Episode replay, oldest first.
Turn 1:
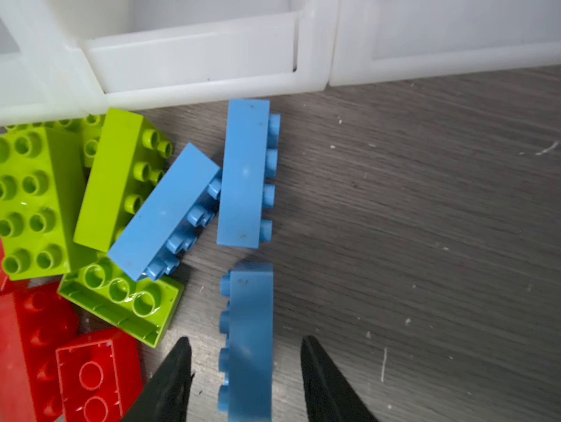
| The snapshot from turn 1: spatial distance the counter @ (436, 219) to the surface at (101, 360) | 19 cm |
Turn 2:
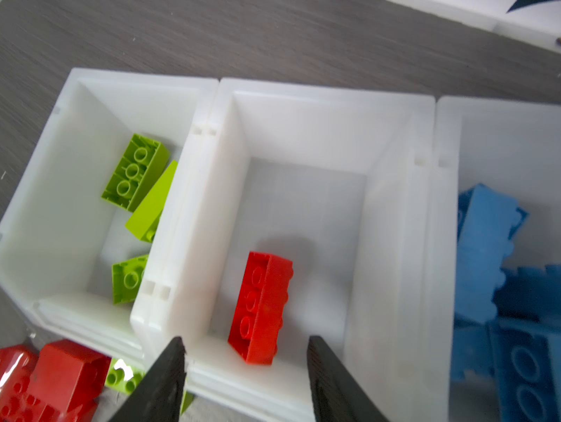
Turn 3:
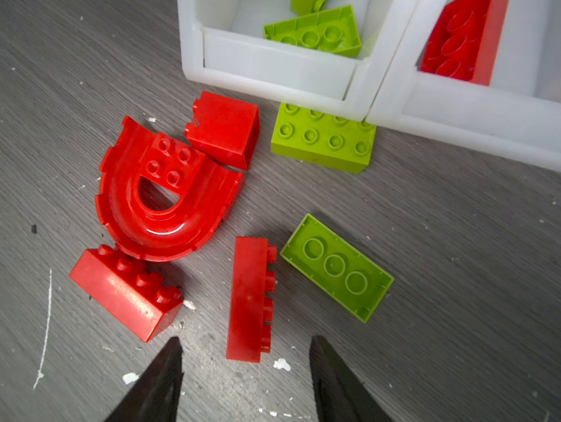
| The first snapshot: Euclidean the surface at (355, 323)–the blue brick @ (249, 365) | 6 cm |
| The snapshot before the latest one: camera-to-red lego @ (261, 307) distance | 15 cm |
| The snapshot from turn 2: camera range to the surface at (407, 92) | 23 cm |
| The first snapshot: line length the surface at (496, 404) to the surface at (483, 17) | 17 cm |
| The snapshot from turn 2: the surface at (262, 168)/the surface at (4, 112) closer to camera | The surface at (262, 168) |
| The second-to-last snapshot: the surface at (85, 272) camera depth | 19 cm |
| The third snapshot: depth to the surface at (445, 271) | 17 cm |
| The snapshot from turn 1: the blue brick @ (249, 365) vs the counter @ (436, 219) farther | The counter |
